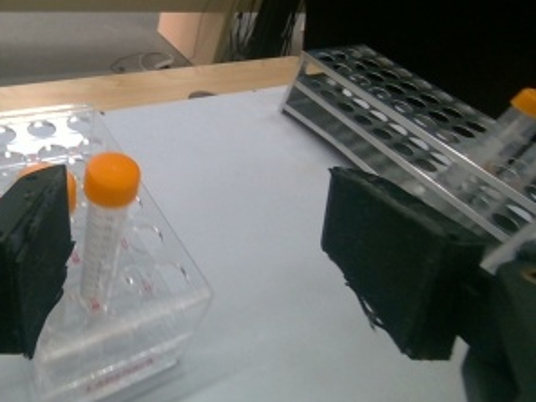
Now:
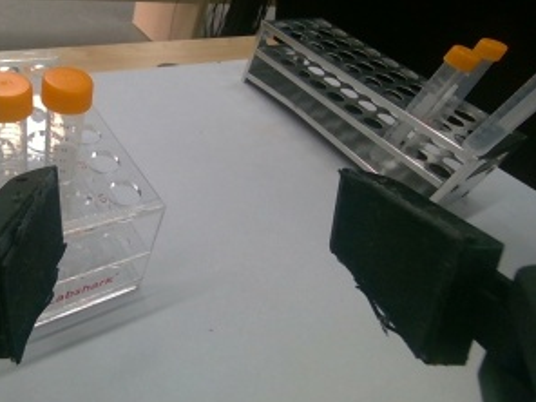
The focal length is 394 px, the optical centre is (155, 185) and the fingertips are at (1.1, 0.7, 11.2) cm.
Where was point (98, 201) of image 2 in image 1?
[143, 289]
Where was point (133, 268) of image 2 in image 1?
[175, 349]
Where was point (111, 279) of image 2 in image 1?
[152, 360]
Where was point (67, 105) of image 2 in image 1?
[112, 199]
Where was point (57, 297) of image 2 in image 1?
[97, 384]
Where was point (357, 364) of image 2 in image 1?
out of view
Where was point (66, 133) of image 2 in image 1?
[109, 224]
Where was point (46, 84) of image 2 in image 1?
[90, 177]
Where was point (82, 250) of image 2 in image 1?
[127, 337]
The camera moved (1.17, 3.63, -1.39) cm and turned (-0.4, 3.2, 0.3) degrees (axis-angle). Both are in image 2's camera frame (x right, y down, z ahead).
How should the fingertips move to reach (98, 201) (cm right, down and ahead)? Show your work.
Same point in image 1: (143, 289)
Lens distortion: small
Without the rotation = (143, 289) rotated by (0.4, -3.2, -0.3) degrees = (121, 287)
Disparity in y = 287 - 201 = 86 px
Pixels from centre = 287 - 185 = 102 px
Depth = (focal length × move down - pixels from centre × move ahead) / disparity = (394 × 3.63 - 102 × (-1.39)) / 86 = (1430.22 - (-141.78)) / 86 = 1572 / 86 = 18.3 cm
Right of the camera = (x - centre x) × depth / focal length = (98 - 155) × 18.3 / 394 = -2.6 cm
Down from the camera = (y - centre y) × depth / focal length = (201 - 185) × 18.3 / 394 = 0.7 cm
Offset = (right, down, depth) - fingertips = (-2.6, 0.7, 18.3) - (1.1, 0.7, 11.2) = (-3.7, 0.0, 7.1) cm
Is that point where the fingertips would close? no
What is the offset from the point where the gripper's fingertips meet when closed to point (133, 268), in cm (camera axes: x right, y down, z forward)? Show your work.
Same point in image 1: (175, 349)
Lens distortion: small
Without the rotation = (175, 349) rotated by (0.4, -3.2, -0.3) degrees = (154, 346)
Disparity in y = 346 - 268 = 78 px
Pixels from centre = 346 - 185 = 161 px
Depth = (focal length × move down - pixels from centre × move ahead) / disparity = (394 × 3.63 - 161 × (-1.39)) / 78 = (1430.22 - (-223.79)) / 78 = 1654.01 / 78 = 21.2 cm
Right of the camera = (x - centre x) × depth / focal length = (133 - 155) × 21.2 / 394 = -1.2 cm
Down from the camera = (y - centre y) × depth / focal length = (268 - 185) × 21.2 / 394 = 4.5 cm
Offset = (right, down, depth) - fingertips = (-1.2, 4.5, 21.2) - (1.1, 0.7, 11.2) = (-2.3, 3.8, 10.0) cm
Is that point where the fingertips would close? no
